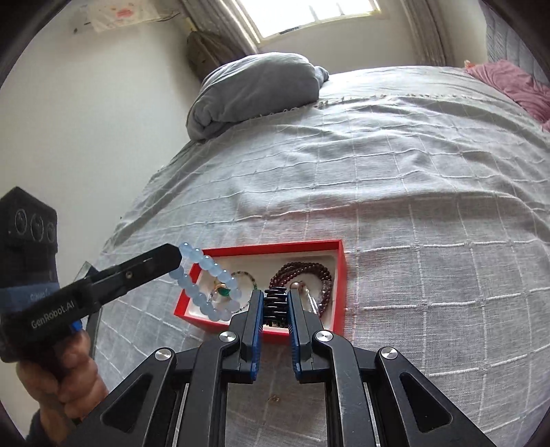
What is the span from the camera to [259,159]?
0.489 meters

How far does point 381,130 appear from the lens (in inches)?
14.72

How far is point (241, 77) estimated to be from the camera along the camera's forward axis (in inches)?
24.32

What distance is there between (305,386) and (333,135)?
0.468 meters

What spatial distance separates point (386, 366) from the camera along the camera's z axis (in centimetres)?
6.0

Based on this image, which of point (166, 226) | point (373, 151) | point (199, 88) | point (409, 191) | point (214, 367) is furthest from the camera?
point (199, 88)

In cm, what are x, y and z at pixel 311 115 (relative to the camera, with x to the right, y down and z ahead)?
(11.0, -39.2, 56.8)

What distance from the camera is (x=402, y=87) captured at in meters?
0.525

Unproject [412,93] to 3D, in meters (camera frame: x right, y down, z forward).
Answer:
(0.460, -0.503, 0.469)

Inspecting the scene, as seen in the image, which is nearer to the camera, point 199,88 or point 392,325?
point 392,325

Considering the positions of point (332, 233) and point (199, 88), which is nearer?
point (332, 233)

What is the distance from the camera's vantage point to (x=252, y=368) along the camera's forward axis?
6.8 centimetres

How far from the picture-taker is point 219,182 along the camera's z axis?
1.622 ft

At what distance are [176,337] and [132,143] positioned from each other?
1580 millimetres

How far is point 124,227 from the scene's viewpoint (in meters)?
0.579

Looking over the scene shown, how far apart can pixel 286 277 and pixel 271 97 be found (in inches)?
27.52

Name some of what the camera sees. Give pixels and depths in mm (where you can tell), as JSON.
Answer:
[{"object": "pale blue bead bracelet", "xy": [206, 285]}, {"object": "red jewelry box", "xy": [339, 271], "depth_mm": 180}, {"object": "bed", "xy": [412, 171], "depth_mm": 262}, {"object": "bundled grey pillow", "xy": [258, 89], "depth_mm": 621}, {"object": "window", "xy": [309, 13]}, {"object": "dark red bead strand", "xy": [305, 275]}]

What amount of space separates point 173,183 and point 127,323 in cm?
47.3
